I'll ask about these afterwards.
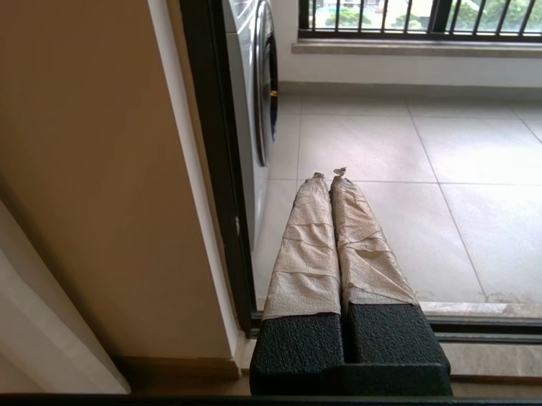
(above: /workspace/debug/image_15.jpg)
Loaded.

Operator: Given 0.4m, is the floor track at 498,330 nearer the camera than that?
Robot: no
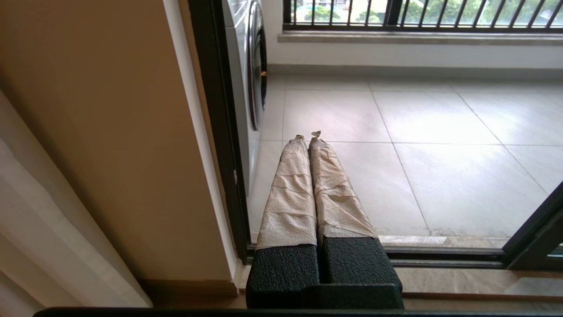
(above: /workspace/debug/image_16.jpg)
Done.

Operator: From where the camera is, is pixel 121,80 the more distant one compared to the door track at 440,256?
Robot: no
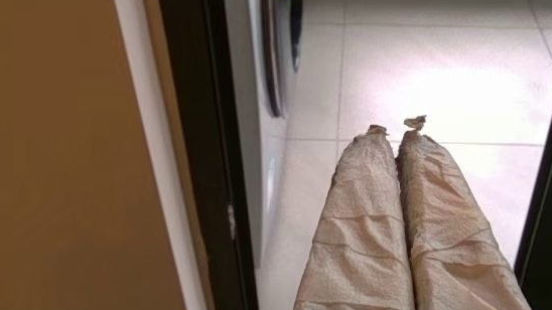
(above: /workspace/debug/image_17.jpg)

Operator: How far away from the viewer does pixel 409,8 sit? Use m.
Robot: About 2.22m from the camera.
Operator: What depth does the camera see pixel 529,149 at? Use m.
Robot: 1.57m.
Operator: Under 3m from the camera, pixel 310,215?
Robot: yes
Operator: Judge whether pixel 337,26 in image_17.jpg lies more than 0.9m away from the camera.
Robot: yes
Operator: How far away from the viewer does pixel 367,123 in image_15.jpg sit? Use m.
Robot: That's 2.03m.
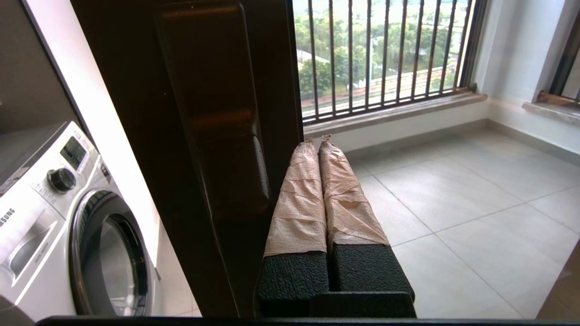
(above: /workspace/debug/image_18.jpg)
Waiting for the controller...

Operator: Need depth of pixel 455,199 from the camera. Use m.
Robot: Roughly 1.79m from the viewpoint.
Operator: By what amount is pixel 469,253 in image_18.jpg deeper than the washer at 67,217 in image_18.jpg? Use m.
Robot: Looks like 0.82m.
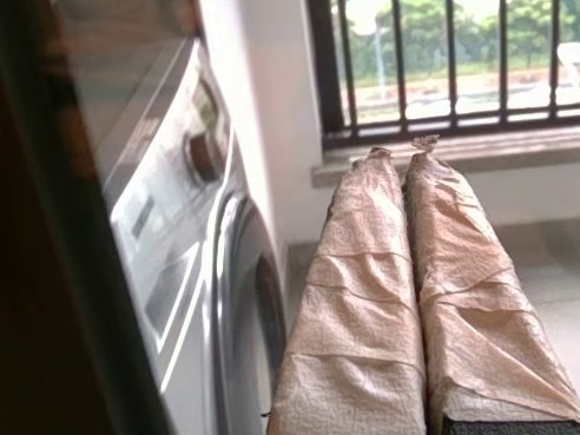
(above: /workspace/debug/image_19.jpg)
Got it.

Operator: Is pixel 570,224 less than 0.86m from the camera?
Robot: no
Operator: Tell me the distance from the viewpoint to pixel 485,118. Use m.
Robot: The depth is 2.17m.
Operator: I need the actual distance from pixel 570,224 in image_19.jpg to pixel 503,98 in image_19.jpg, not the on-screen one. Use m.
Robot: I get 0.40m.
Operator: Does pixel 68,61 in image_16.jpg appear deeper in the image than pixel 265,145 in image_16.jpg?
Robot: no
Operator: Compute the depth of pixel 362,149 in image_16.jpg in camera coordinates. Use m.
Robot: It's roughly 1.58m from the lens.
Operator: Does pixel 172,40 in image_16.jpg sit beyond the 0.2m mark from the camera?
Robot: yes
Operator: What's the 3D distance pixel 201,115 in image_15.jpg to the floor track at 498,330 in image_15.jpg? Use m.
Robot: ~0.99m
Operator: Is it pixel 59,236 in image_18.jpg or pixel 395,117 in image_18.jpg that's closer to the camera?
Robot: Should be pixel 59,236 in image_18.jpg.
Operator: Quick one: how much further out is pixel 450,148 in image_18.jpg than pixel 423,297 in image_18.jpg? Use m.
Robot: Around 1.00m deeper.
